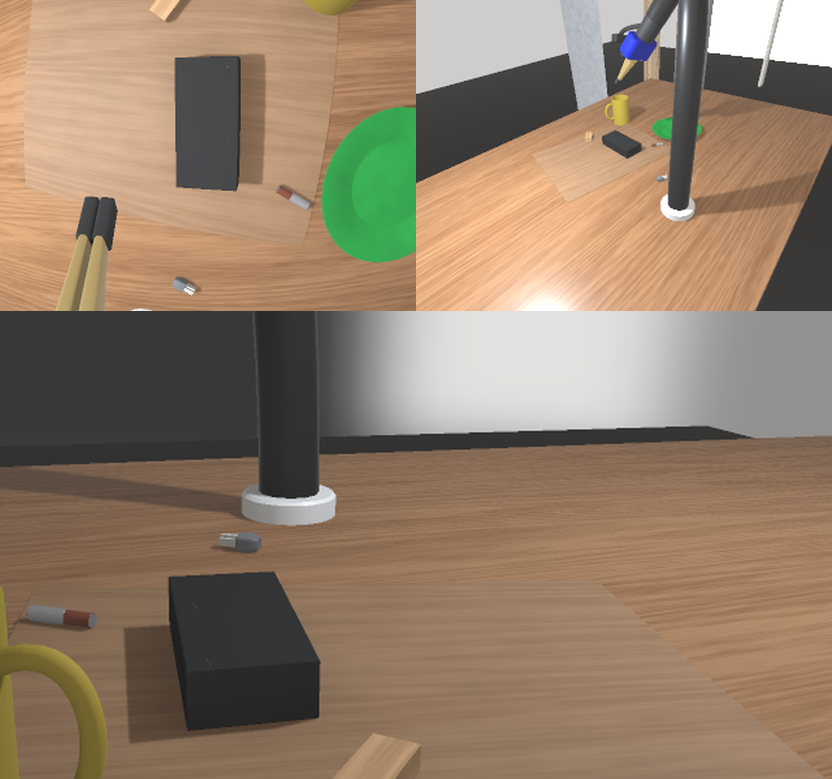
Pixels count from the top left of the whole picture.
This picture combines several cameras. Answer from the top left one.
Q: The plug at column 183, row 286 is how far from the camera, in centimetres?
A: roughly 40.3 centimetres
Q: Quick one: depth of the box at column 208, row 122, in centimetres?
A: roughly 32.5 centimetres
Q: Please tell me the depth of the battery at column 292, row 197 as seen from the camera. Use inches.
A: roughly 13.9 inches
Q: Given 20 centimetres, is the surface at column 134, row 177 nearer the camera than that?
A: no
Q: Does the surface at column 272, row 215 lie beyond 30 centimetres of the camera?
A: yes
